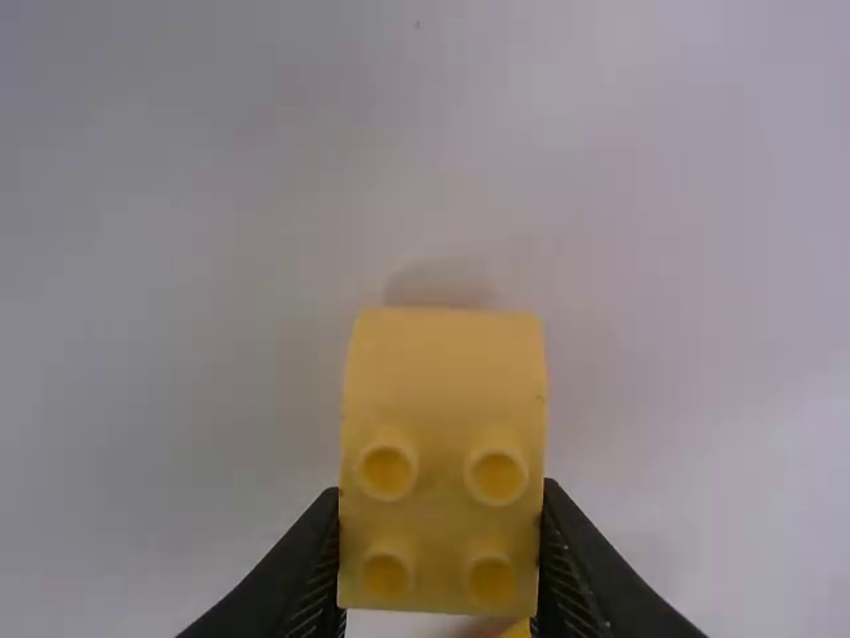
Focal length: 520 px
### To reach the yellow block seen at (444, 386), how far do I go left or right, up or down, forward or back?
right 0.001 m; up 0.028 m; back 0.002 m

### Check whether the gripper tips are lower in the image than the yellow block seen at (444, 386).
yes

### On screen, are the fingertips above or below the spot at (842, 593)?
above

